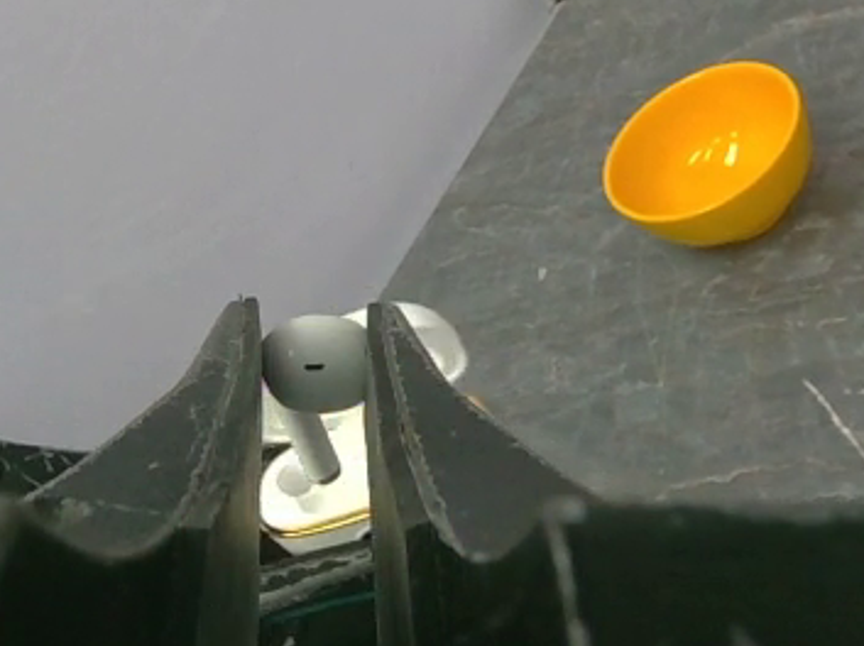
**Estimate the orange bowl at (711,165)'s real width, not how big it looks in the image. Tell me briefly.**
Measured across, the orange bowl at (711,165) comes to 107 mm.

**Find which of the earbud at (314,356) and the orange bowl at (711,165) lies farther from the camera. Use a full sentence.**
Out of the earbud at (314,356) and the orange bowl at (711,165), the one further from the camera is the orange bowl.

